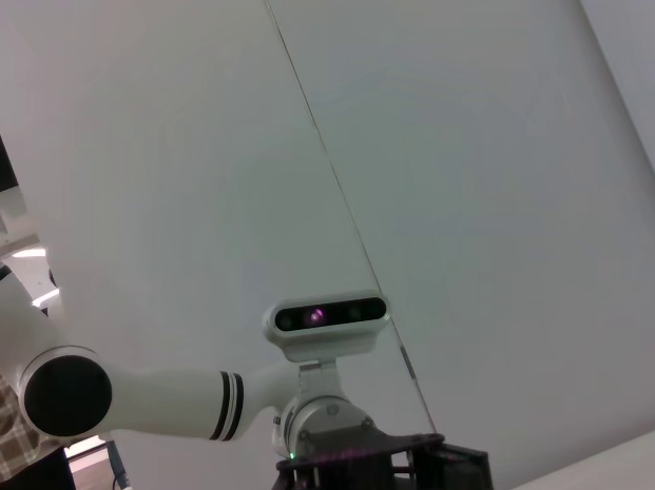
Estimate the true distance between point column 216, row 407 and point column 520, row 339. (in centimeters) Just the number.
48.4
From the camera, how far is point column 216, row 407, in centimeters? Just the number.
49.9
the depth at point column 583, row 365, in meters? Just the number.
0.837
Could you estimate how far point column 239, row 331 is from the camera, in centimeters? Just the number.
85.3
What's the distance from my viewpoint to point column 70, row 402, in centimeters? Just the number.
44.2
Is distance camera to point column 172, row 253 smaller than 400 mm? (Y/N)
N.
